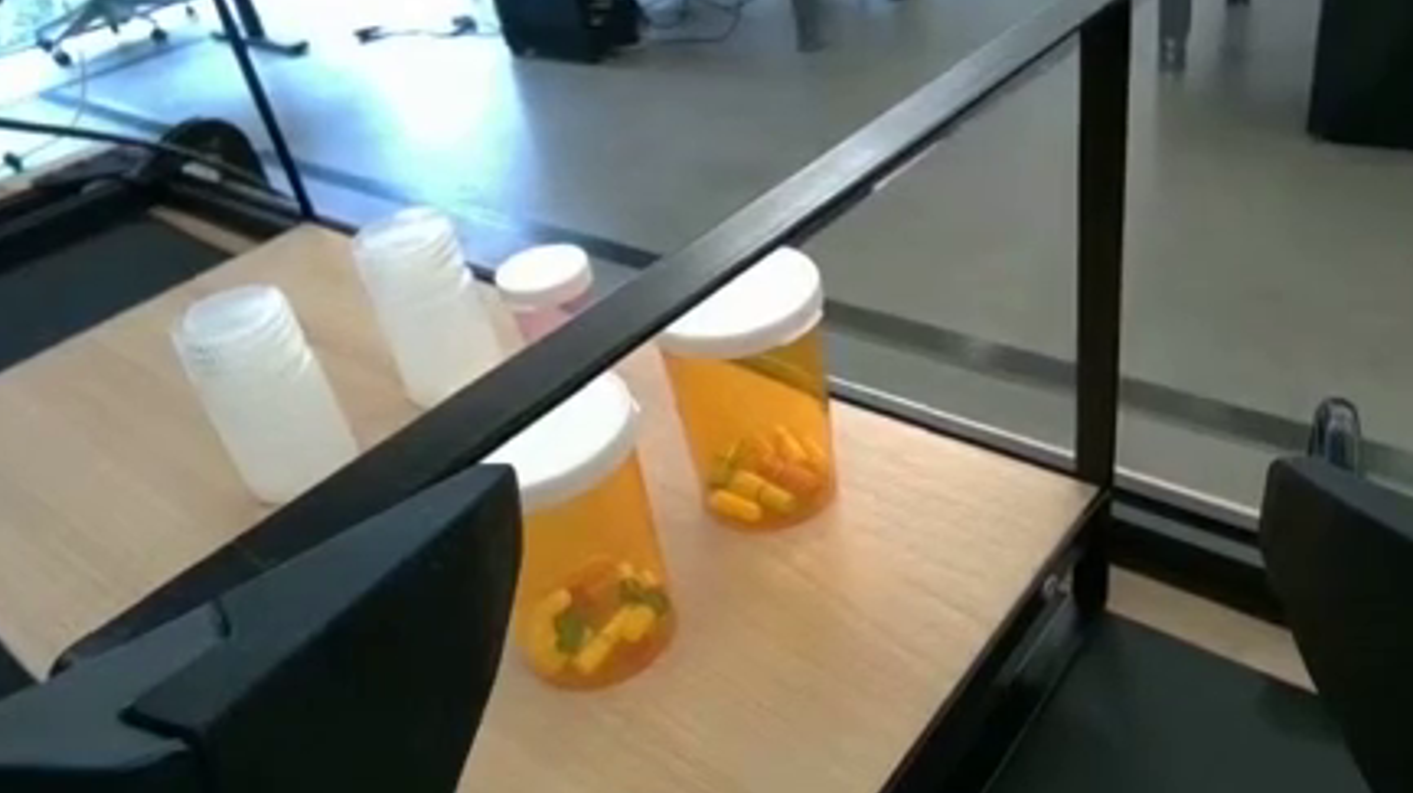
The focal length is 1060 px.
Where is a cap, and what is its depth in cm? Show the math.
Location: (761, 311)
Edge pixels: (698, 355), (818, 271)
Size in the image = sqrt((818 - 698)**2 + (355 - 271)**2) = 146 px
Actual size ~ 3.8 cm
Depth = focal length * actual size / size in the image = 1060 * 3.8 / 146 = 27.6 cm
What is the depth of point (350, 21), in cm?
416.8
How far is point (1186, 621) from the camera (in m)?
0.299
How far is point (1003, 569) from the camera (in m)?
0.269
